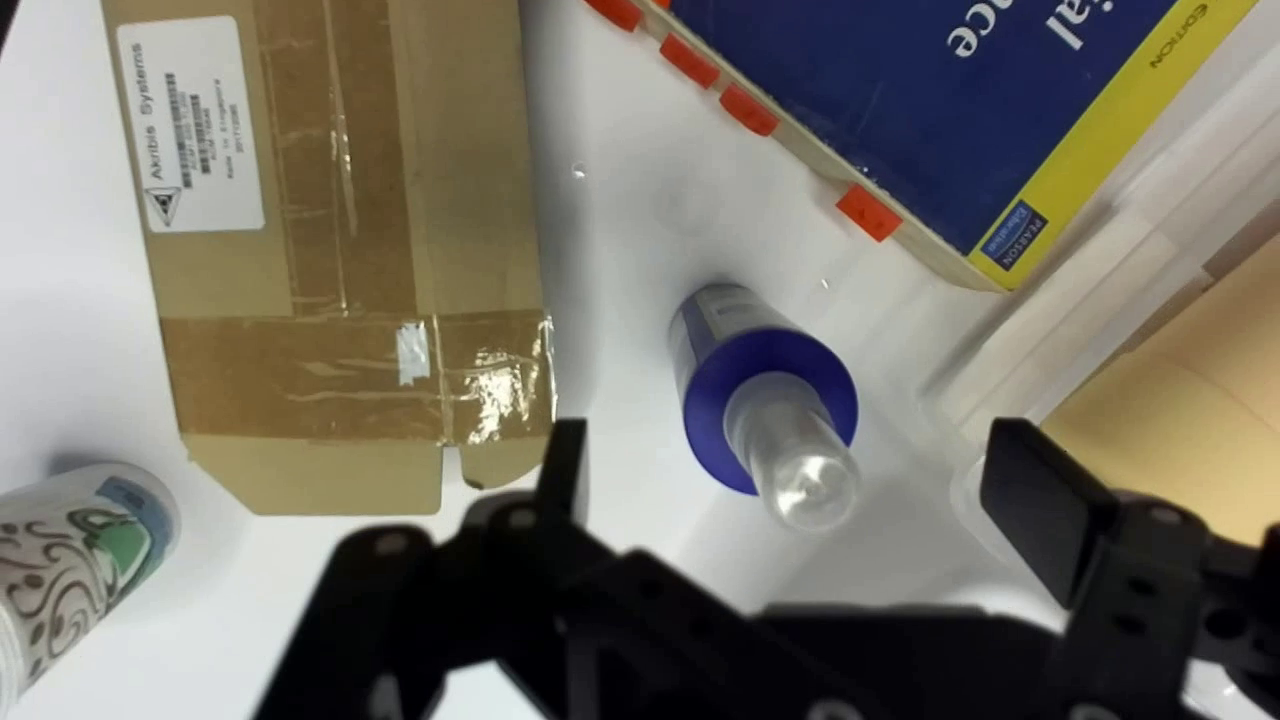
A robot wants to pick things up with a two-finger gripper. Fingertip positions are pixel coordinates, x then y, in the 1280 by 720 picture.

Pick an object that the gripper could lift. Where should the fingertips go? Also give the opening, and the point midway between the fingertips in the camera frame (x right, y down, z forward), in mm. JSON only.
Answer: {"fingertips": [[664, 430], [900, 419]], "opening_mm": 63, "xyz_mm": [37, 17, 196]}

